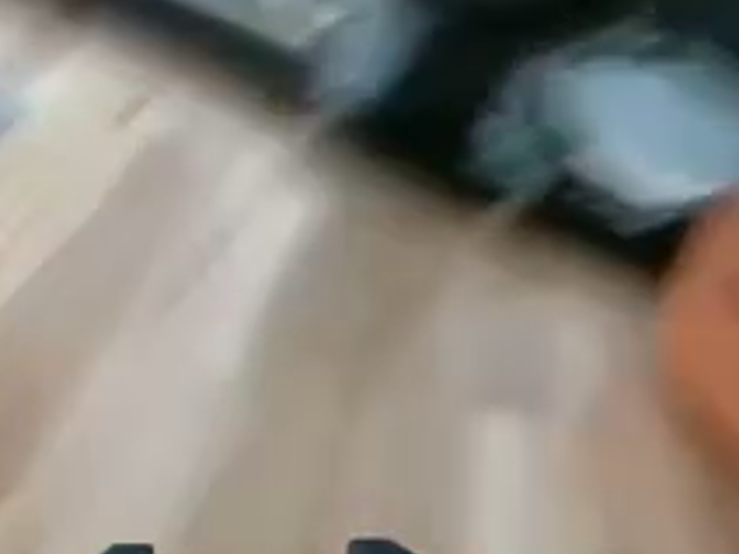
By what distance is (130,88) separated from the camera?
1.795 ft

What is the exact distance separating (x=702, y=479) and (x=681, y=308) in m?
0.084

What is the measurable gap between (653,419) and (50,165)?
0.883 ft

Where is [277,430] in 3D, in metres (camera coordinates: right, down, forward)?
(-0.031, 0.050, 0.364)

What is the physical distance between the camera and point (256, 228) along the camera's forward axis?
1.579 feet

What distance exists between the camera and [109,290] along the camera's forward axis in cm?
38.8

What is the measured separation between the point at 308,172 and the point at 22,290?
0.217 metres

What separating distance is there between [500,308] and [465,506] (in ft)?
0.515

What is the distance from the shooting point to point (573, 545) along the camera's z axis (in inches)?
15.19

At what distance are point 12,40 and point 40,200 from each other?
0.149 metres

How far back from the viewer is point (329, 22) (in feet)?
2.337

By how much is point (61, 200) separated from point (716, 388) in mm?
279

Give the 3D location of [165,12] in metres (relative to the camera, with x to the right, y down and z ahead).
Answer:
(-0.112, -0.143, 0.618)

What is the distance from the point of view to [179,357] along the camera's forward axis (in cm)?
37.4

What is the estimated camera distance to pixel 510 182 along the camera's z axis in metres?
0.612

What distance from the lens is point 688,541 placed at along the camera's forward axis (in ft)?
1.378

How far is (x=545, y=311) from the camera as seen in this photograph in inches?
21.08

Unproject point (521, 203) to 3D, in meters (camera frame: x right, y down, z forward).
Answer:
(0.075, -0.036, 0.616)
